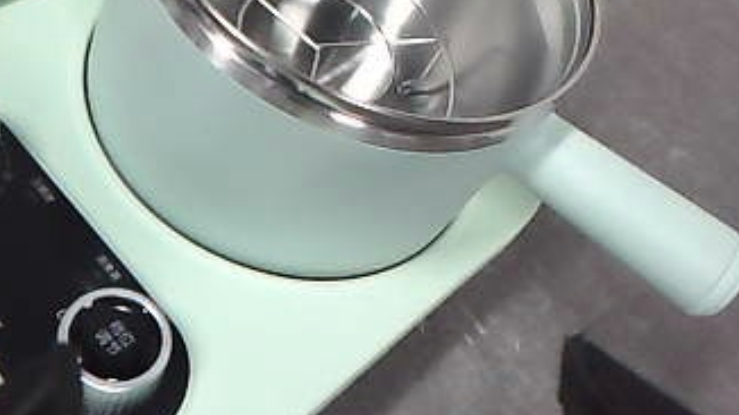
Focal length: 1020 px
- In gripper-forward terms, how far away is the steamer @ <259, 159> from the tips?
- around 6.8 in
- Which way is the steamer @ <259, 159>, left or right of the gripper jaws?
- left
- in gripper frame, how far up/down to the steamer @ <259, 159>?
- down: 1.8 in
